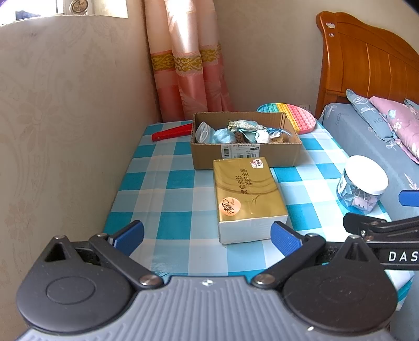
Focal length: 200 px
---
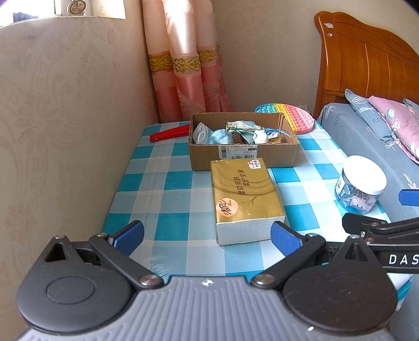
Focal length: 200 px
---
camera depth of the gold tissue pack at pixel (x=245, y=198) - 26.7 centimeters
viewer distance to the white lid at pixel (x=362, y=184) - 25.3 centimeters
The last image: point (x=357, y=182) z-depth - 26.1 centimeters
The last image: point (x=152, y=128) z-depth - 58.7 centimeters
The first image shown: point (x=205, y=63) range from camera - 61.0 centimeters
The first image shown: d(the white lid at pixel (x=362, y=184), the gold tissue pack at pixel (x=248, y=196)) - 20.8 centimeters
